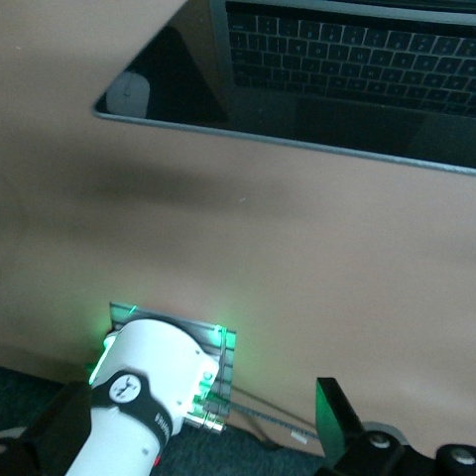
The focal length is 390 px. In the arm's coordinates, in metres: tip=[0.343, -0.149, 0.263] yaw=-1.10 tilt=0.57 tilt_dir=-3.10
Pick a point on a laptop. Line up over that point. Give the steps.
Laptop: pixel (422, 83)
Going straight down, the gripper lands at: (289, 151)
Error right in the image ≈ 0.107 m
Error up in the image ≈ 0.070 m
Image right, in the arm's axes = (cos(yaw), sin(yaw)) = (cos(-1.10), sin(-1.10)) = (0.454, -0.891)
Image up, in the arm's axes = (-sin(yaw), cos(yaw)) = (0.891, 0.454)
Move = error right × image right + error up × image up = 0.107 × (0.454, -0.891) + 0.070 × (0.891, 0.454) = (0.111, -0.064) m
Goal = tip + move = (0.343, -0.149) + (0.111, -0.064) = (0.454, -0.213) m
Length of the move = √(0.111² + (-0.064)²) = 0.128 m
Already lined up (within 0.02 m)? 0.128 ≥ 0.02, so no
